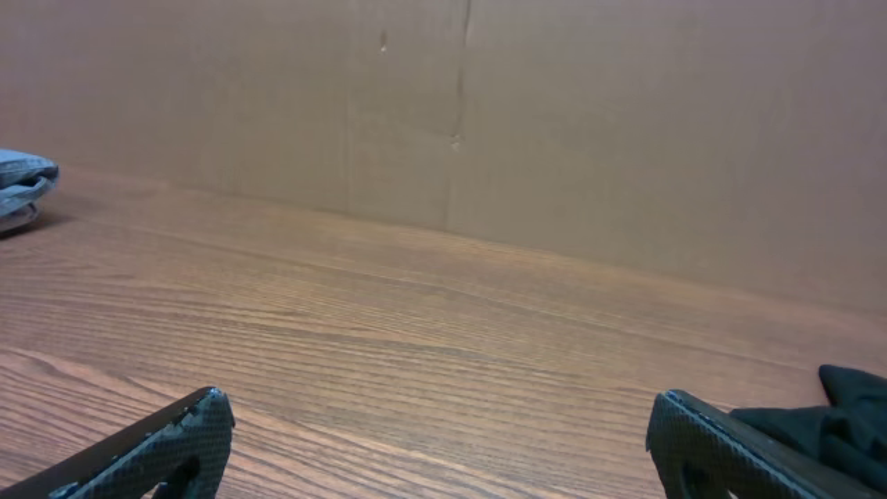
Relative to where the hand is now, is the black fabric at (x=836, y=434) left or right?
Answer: right
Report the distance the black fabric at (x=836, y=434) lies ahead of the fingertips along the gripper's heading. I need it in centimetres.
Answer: 18.0 cm
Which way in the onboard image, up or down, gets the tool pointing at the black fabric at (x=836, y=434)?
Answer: down
